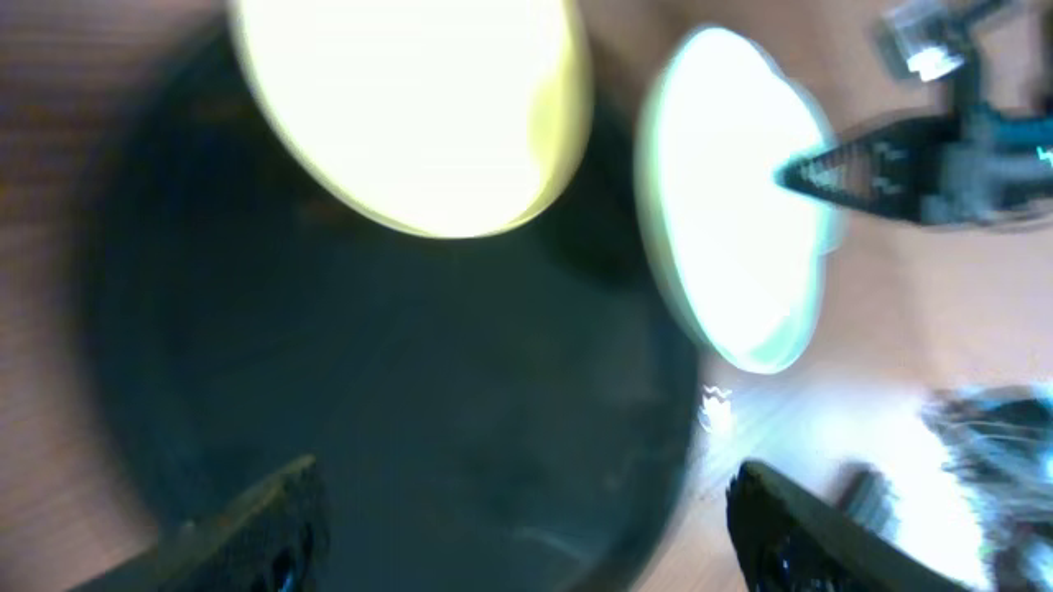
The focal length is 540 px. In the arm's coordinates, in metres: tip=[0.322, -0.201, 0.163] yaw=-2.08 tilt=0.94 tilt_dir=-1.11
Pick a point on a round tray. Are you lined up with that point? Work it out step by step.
Round tray: pixel (473, 367)
Going straight down, the gripper lands at: (279, 458)
Offset right in the image ≈ 0.093 m
Offset up in the image ≈ 0.047 m
Image right, in the arm's axes = (cos(yaw), sin(yaw)) = (cos(-2.08), sin(-2.08)) = (-0.487, -0.873)
Image up, in the arm's axes = (-sin(yaw), cos(yaw)) = (0.873, -0.487)
Move = offset right * image right + offset up * image up = 0.093 * (-0.487, -0.873) + 0.047 * (0.873, -0.487) = (-0.004, -0.104) m
New position = tip + move = (0.322, -0.201) + (-0.004, -0.104) = (0.318, -0.305) m
Length of the move = sqrt((-0.004)^2 + (-0.104)^2) = 0.104 m
Lined up (within 0.02 m)? 0.104 >= 0.02, so no
